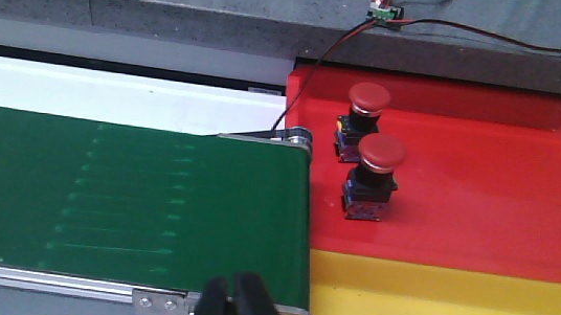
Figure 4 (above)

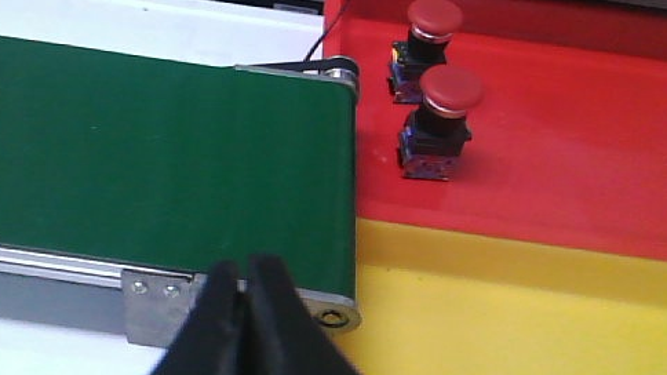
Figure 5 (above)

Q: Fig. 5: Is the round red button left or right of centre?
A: Right.
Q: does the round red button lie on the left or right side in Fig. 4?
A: Right.
